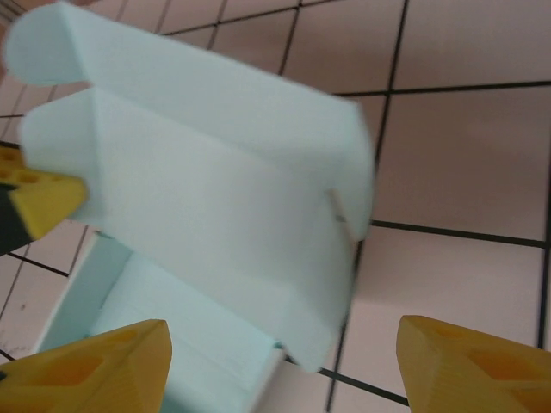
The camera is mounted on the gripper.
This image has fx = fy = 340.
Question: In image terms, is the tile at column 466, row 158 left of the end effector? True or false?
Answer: false

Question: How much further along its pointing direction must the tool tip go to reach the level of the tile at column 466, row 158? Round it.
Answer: about 0.14 meters

